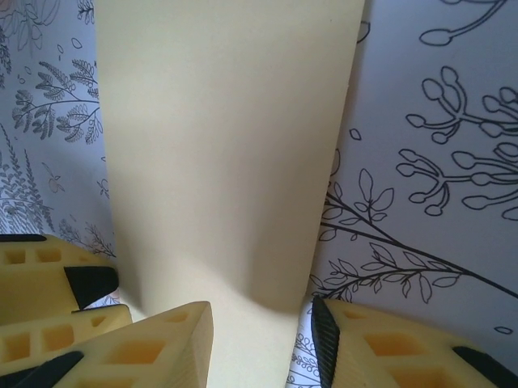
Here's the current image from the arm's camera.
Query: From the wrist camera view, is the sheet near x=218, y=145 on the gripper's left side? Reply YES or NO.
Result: YES
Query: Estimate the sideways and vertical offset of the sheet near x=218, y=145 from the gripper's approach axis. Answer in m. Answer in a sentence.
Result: To line the gripper up with the sheet near x=218, y=145 in its own frame, it should move 0.014 m to the left and 0.044 m up.
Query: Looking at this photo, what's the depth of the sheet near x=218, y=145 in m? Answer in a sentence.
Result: The distance between the lens and the sheet near x=218, y=145 is 0.097 m.
